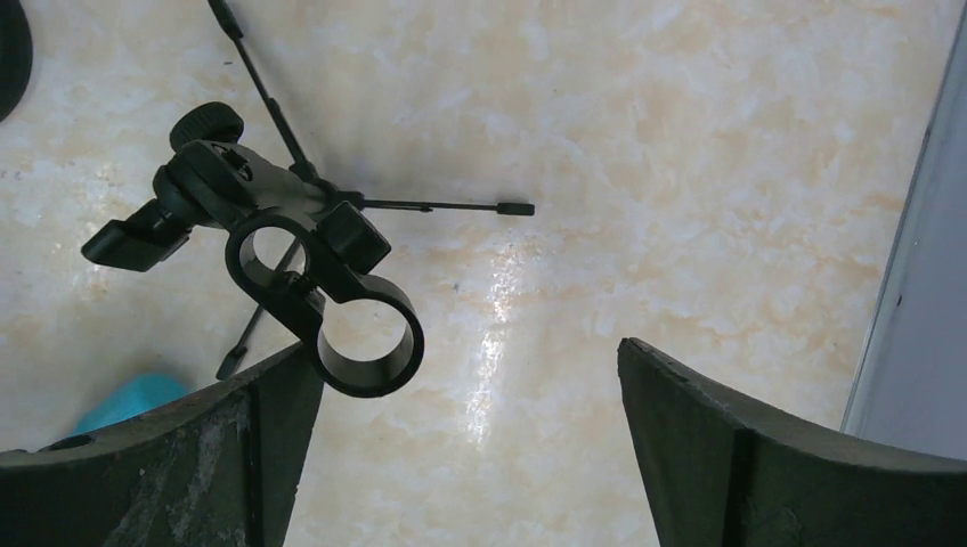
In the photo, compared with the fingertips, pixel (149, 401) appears lower.
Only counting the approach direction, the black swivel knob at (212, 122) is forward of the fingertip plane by 5 centimetres.
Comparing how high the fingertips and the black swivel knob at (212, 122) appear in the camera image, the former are lower.
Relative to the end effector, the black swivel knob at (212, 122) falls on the left.
